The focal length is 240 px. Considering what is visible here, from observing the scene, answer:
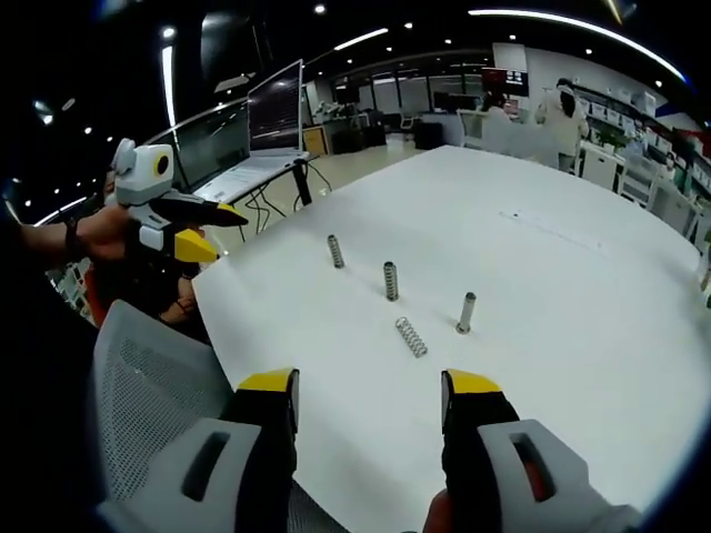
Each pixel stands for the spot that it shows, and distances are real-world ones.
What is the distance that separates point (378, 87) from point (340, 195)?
18.399ft

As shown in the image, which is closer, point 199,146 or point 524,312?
point 524,312

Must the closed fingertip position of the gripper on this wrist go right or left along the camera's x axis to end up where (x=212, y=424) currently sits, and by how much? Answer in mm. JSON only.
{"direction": "left", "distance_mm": 54}

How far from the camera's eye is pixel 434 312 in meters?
0.286

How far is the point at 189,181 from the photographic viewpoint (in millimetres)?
4253

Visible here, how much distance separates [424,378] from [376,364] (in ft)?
0.183

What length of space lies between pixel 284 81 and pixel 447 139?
424.9 cm

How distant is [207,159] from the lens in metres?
4.293

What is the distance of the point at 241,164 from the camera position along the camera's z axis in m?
0.613

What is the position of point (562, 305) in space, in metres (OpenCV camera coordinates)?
(0.280, 0.048, 0.242)

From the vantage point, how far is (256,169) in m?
0.514

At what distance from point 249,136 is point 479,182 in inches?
29.61

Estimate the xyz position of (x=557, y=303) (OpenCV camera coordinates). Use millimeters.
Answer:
(272, 45, 248)

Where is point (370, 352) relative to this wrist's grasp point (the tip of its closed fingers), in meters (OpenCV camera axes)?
(0.003, 0.031, 0.133)

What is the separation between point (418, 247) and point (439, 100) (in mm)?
5184

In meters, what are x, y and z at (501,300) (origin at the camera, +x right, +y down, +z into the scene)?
(0.185, 0.039, 0.278)

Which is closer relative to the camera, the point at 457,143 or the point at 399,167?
the point at 399,167

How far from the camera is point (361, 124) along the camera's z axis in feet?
14.948

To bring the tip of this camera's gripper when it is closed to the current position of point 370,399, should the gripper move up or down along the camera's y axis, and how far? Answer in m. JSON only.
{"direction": "down", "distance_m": 0.068}

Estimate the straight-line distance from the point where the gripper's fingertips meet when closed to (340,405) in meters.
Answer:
0.120

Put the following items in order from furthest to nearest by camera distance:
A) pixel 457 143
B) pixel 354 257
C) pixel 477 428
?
pixel 457 143, pixel 354 257, pixel 477 428

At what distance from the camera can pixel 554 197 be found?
48.5 cm

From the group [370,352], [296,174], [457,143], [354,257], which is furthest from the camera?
[457,143]

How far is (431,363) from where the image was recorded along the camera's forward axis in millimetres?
234

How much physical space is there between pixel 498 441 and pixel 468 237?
1.299 ft

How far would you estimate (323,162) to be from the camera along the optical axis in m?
4.309
